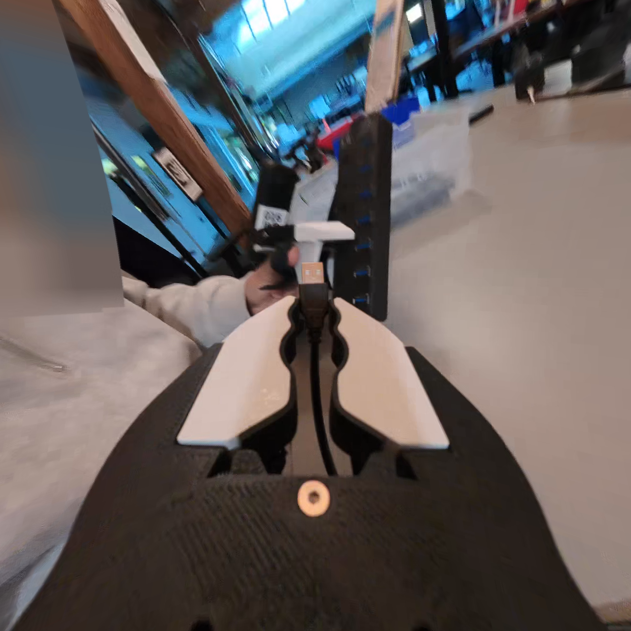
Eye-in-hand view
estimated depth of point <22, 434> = 191 mm
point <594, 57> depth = 447 mm
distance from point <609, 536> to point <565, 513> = 14 mm
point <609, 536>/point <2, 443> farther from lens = point <2, 443>
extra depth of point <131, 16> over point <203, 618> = 4161 mm
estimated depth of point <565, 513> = 125 mm
